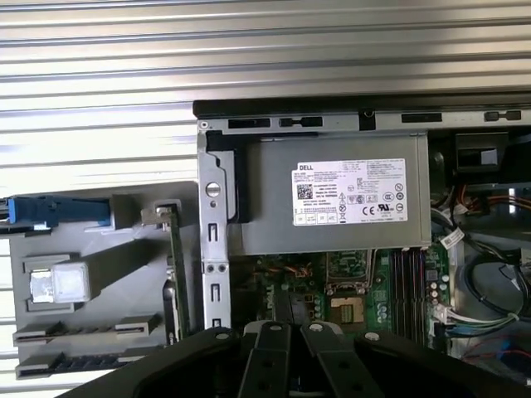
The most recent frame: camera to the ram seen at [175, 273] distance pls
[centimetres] 30 cm.
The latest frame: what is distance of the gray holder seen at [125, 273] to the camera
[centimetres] 31 cm or so.
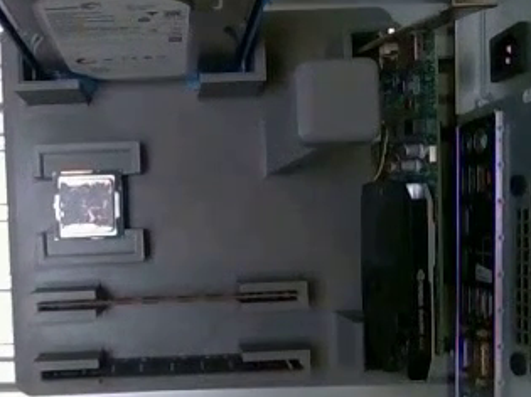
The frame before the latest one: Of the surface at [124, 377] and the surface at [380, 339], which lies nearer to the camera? The closer one is the surface at [124, 377].
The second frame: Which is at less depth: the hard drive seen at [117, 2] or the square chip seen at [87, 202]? The hard drive, I think.
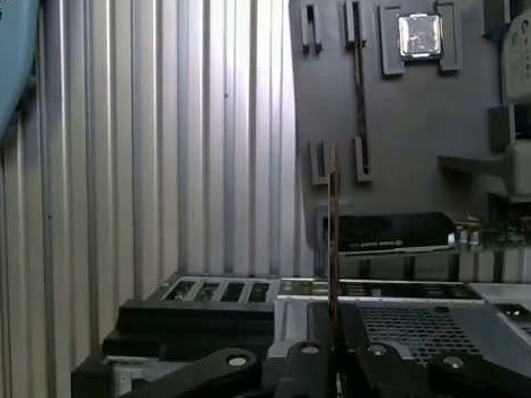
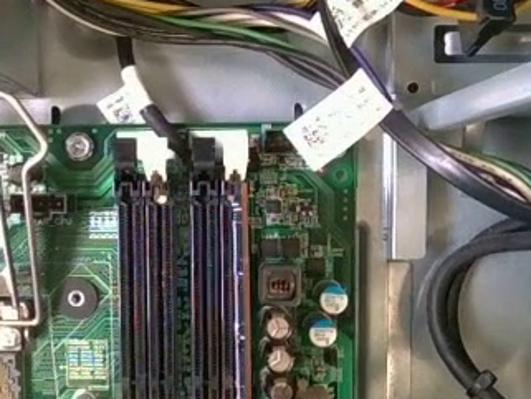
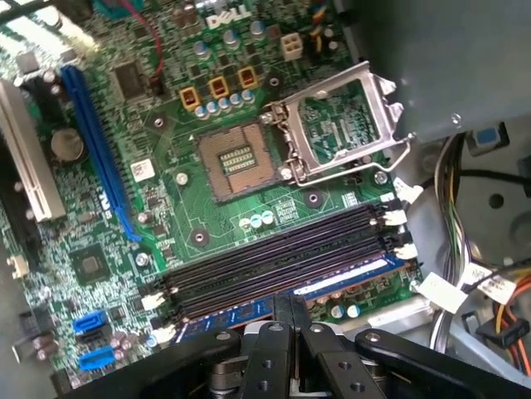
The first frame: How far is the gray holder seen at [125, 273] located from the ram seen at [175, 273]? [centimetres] About 5 cm, straight-line.
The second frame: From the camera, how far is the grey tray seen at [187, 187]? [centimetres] It's roughly 36 cm from the lens.
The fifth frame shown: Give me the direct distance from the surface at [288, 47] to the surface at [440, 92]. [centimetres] I get 9 cm.
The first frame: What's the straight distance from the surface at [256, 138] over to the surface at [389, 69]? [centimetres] Somewhere around 24 cm.
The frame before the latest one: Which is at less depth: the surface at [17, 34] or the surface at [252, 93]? The surface at [17, 34], by the look of it.
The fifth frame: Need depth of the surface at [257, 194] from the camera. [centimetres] 20 cm.
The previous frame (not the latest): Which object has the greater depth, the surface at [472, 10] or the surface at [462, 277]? Probably the surface at [462, 277].
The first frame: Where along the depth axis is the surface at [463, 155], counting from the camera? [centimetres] The depth is 23 cm.
